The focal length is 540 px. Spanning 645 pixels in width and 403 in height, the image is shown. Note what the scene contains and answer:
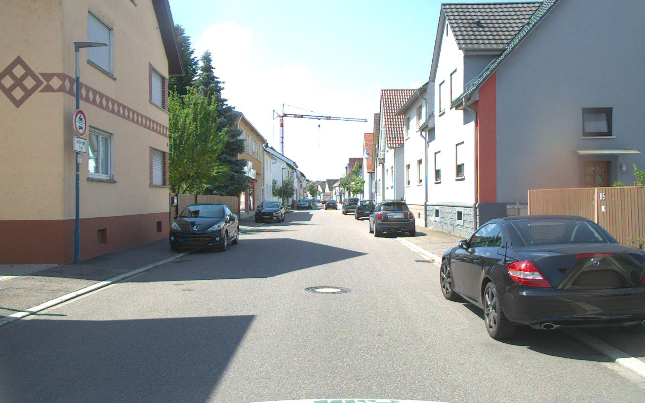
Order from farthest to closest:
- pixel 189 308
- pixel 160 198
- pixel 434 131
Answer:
1. pixel 434 131
2. pixel 160 198
3. pixel 189 308

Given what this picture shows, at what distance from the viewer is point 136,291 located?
9.42 metres

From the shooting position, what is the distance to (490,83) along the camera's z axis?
18.8m

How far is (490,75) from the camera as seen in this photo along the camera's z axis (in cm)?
1854

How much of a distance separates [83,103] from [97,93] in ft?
3.31

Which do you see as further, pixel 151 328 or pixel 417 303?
pixel 417 303

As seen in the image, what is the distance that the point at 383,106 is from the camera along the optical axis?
1659 inches

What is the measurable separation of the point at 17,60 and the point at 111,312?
24.5 feet

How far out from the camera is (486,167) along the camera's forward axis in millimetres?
18779

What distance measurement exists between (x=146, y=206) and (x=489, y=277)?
48.2ft

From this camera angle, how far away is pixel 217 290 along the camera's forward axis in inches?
361

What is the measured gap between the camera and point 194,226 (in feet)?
52.8

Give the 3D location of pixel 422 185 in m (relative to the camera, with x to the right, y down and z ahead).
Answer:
(5.10, -0.64, 29.38)

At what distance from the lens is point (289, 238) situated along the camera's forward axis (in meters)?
21.3

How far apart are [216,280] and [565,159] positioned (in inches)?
528

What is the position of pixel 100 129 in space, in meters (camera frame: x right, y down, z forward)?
(-6.04, -1.75, 14.42)

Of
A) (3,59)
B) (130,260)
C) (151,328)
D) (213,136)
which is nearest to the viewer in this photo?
(151,328)

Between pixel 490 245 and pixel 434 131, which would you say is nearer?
pixel 490 245

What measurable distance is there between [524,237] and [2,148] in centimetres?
1149

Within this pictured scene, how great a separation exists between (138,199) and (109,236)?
2804 millimetres

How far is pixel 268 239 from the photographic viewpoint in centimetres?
2090

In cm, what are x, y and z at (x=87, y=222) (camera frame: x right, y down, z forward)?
(-601, 58, 1357)

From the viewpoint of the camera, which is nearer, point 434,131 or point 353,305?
point 353,305
